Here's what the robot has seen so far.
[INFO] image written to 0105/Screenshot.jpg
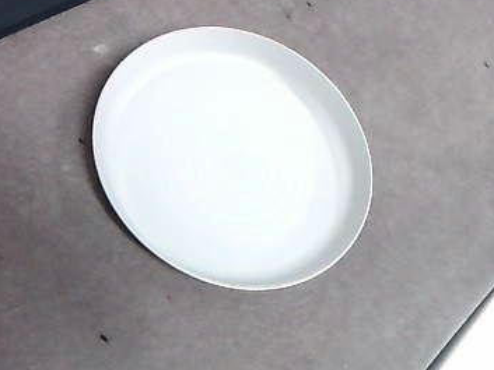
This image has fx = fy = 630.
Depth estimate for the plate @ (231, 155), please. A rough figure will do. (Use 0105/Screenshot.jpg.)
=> 424 millimetres
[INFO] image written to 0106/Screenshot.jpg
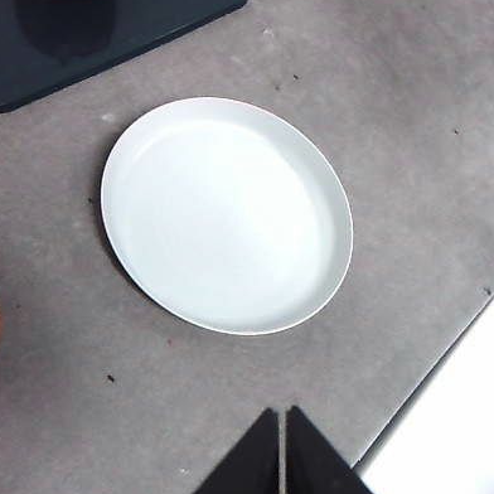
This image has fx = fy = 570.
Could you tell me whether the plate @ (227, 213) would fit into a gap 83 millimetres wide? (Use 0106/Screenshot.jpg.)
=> No
